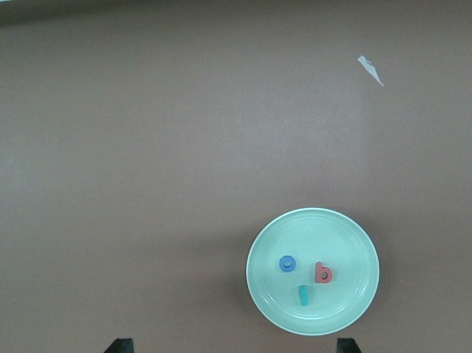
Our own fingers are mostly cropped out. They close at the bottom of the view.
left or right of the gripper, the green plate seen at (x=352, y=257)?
right
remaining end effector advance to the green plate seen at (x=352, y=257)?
355 mm
